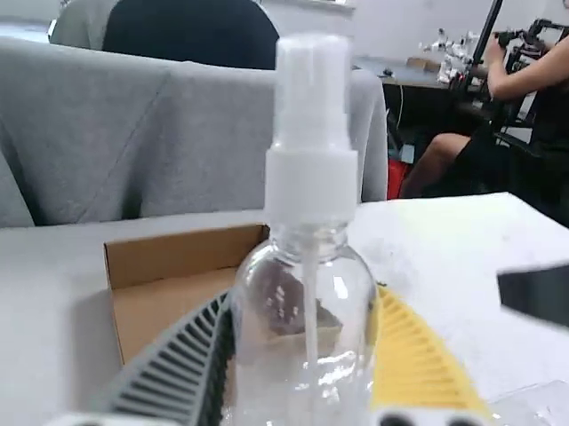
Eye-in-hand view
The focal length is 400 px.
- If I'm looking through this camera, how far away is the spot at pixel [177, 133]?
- 43.2 centimeters
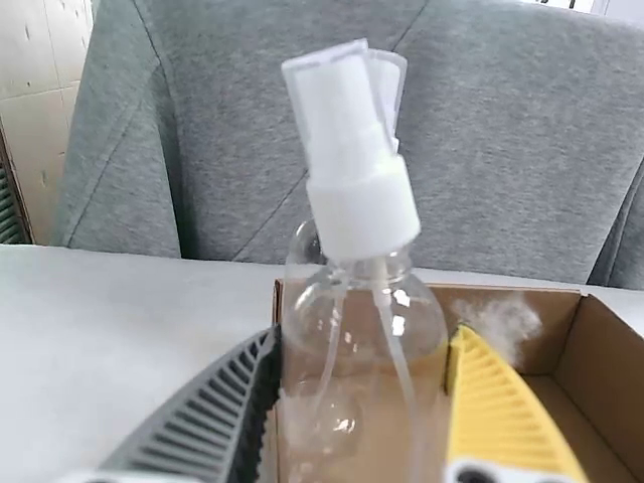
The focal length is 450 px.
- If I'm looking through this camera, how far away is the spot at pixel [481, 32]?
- 25.4 centimeters
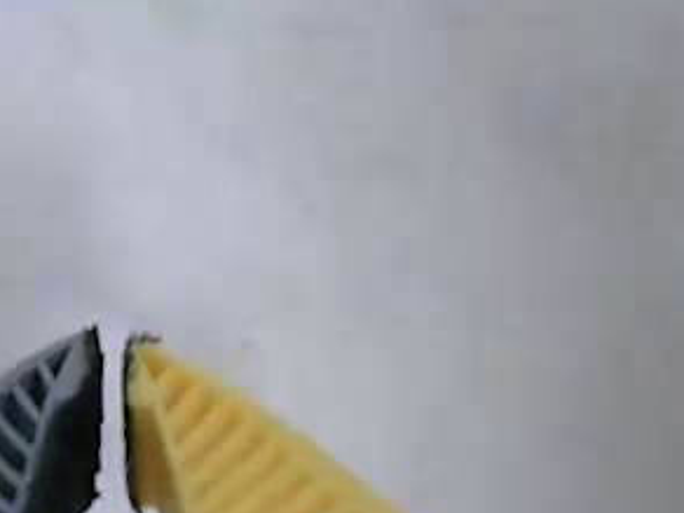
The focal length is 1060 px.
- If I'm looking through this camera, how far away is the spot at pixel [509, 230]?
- 15.7 centimeters
